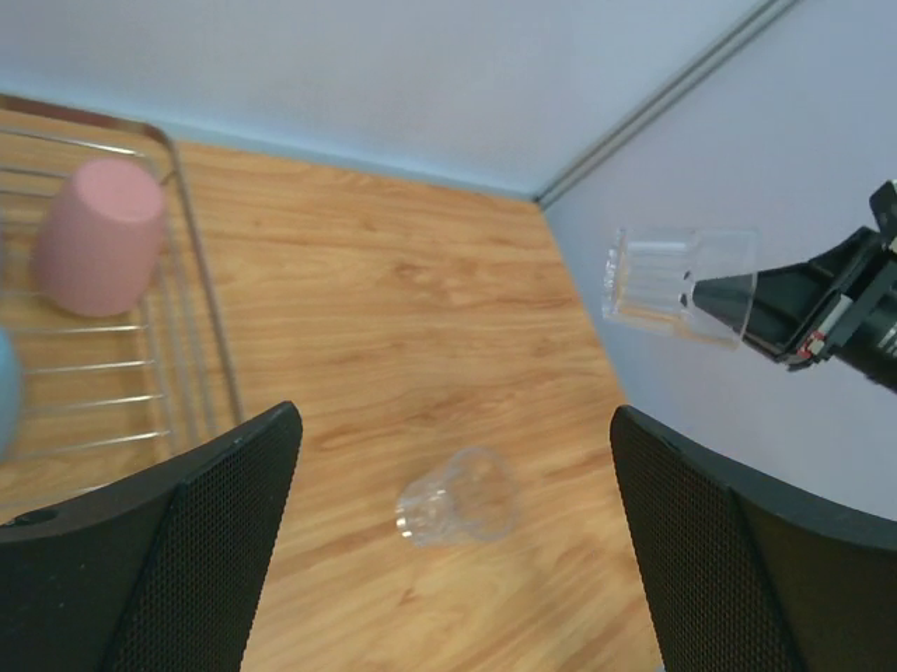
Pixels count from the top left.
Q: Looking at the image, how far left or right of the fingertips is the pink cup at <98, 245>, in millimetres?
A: 234 millimetres to the left.
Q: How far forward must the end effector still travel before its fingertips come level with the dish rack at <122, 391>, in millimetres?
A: 161 millimetres.
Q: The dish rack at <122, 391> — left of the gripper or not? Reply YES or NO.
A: YES.
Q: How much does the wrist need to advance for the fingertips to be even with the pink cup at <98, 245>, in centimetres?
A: 19.3 centimetres.
